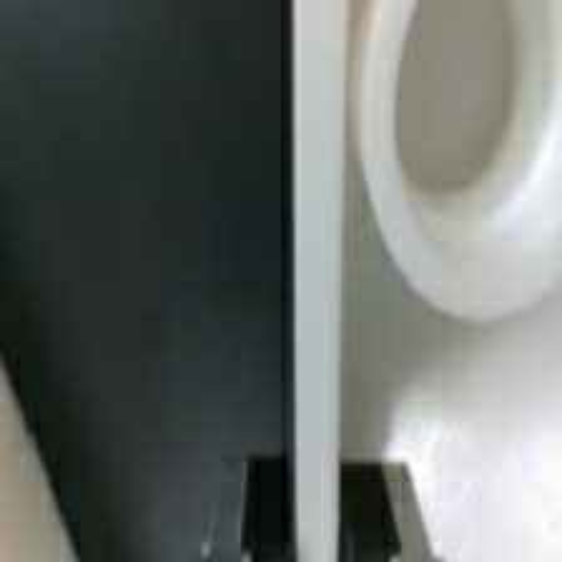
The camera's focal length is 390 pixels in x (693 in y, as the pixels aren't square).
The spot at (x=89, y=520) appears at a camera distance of 13 cm.
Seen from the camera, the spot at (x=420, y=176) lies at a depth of 11 cm.
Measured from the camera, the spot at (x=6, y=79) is 11 cm away.
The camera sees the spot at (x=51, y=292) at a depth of 12 cm.
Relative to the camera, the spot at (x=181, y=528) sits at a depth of 12 cm.
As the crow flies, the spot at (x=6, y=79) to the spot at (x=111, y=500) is 8 cm.
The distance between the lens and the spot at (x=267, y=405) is 11 cm.
